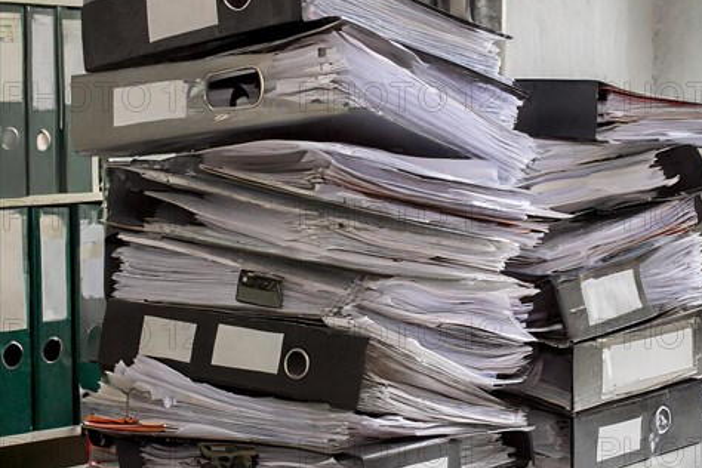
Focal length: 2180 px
i need the depth for the white label on binder at (54, 267)
In cm, please.

About 336 centimeters.

Let me know the depth of the green binder at (52, 317). In cm, please.

About 336 centimeters.

Which one is more in the foreground, the spot at (596, 448) or the spot at (575, 65)?

The spot at (596, 448).

Check: the spot at (593, 313) nearer than 100 centimeters to camera?

No.

camera to the spot at (212, 333) distance pls
In cm, please.

About 199 centimeters.

